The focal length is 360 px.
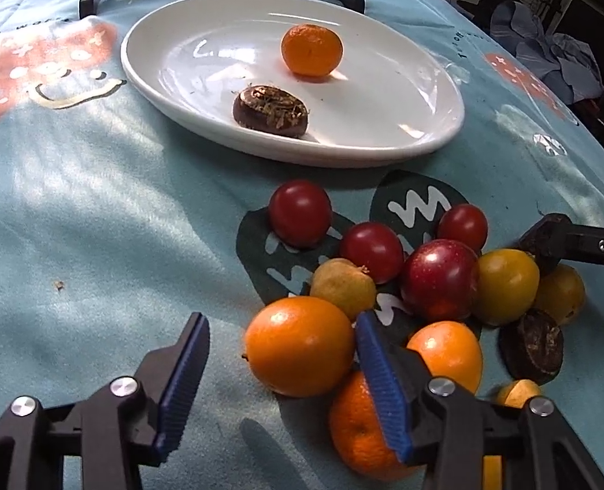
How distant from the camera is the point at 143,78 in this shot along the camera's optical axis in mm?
185

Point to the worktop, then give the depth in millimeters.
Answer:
[50,221], 141 millimeters

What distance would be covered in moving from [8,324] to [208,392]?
93 millimetres

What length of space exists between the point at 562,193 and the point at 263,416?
1.014 ft

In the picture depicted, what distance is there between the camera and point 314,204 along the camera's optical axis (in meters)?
0.159

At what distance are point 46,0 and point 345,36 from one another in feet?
1.305

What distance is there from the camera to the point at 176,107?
156 millimetres

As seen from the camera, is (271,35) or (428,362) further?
(271,35)

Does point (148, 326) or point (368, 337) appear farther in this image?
point (148, 326)

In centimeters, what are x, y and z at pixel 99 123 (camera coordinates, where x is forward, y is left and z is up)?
(18.4, 12.4, 7.4)

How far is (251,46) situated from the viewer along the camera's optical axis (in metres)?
0.267

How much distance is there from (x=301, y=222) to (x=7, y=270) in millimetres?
142

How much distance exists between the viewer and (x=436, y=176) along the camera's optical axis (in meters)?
0.228

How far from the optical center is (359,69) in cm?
28.1

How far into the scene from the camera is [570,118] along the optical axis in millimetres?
389

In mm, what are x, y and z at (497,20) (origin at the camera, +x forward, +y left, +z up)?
(876, -670, 734)

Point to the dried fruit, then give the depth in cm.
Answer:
(269, 112), 18.2 cm

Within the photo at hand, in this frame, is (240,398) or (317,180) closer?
(240,398)

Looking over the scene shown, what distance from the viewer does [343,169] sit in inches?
7.85
